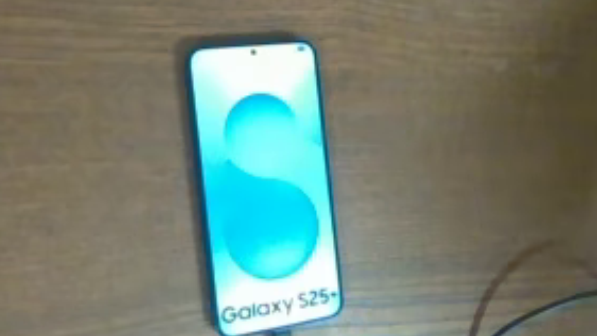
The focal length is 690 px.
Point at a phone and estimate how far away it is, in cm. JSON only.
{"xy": [253, 79], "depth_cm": 38.0}
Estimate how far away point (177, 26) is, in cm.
37.7
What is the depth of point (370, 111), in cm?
41.8
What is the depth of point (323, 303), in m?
0.391
